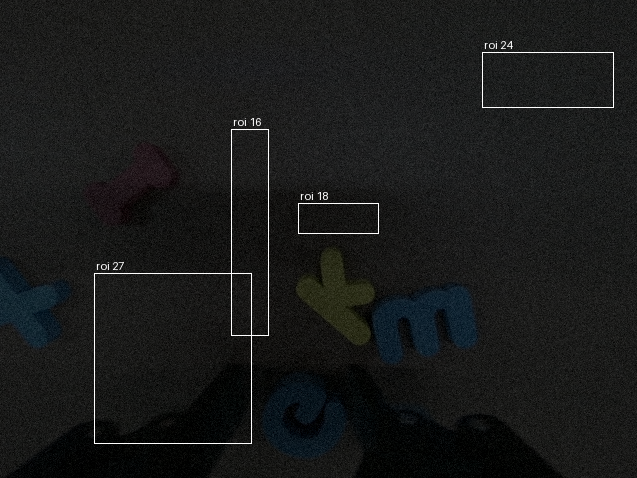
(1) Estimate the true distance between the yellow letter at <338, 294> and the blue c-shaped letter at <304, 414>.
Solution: ~4.8 centimeters
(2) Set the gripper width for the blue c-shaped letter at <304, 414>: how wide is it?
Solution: Roughly 3.0 centimeters.
